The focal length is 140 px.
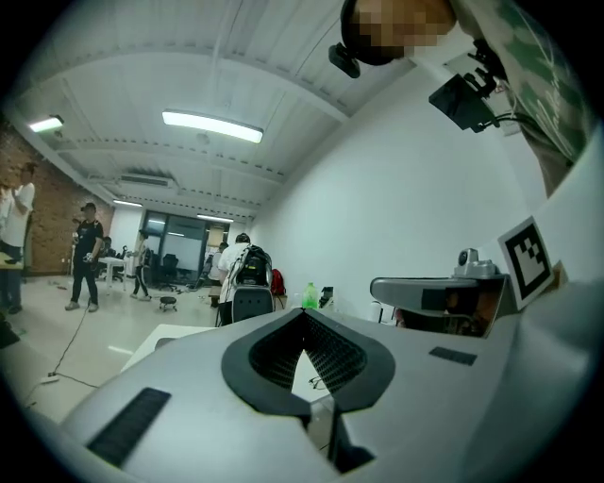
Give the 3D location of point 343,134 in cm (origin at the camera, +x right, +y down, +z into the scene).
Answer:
(46.9, -118.5, 134.8)

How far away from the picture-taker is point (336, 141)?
4.762ft

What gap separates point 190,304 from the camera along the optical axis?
8.665ft

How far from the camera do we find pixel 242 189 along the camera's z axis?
10.519 feet

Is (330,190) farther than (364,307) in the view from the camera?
Yes

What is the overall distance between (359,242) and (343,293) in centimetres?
42.2

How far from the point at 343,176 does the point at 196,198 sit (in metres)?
3.805

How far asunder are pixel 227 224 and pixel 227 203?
0.881m

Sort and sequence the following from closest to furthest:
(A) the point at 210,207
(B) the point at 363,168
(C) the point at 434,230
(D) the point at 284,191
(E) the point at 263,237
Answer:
(C) the point at 434,230 → (B) the point at 363,168 → (D) the point at 284,191 → (E) the point at 263,237 → (A) the point at 210,207

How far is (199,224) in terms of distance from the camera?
3.931 metres

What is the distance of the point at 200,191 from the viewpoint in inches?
125.34

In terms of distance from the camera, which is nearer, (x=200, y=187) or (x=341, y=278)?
(x=341, y=278)

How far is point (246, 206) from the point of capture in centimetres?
392.8

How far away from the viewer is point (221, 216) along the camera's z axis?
421.5cm

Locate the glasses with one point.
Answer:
(318, 383)

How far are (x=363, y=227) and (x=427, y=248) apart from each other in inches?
18.36

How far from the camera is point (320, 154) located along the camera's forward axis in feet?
5.639

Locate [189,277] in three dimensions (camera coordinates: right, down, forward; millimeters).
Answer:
(-3480, 1162, 3674)
